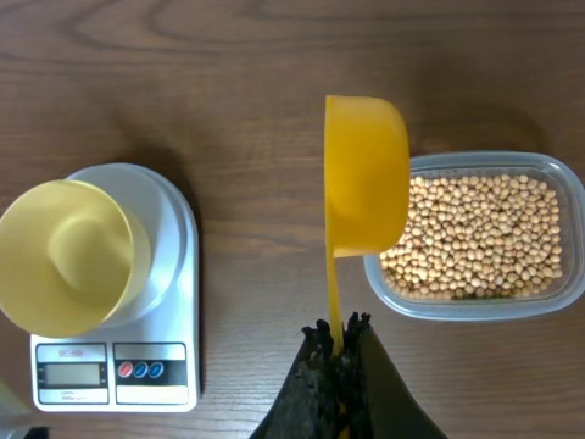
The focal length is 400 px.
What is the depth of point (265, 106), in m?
0.385
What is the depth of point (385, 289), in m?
0.284
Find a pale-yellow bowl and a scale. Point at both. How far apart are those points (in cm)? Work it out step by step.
Pale-yellow bowl: at (71, 248), depth ≈ 34.0 cm
Scale: at (117, 370), depth ≈ 34.7 cm
Gap in the image plane ≈ 11.4 cm
Depth gap = 34.7 - 34.0 = 0.7 cm
Distance = √(gap in the image plane² + depth gap²) = √(11.4² + 0.7²) = 11.4 cm
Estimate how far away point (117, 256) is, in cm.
33.8
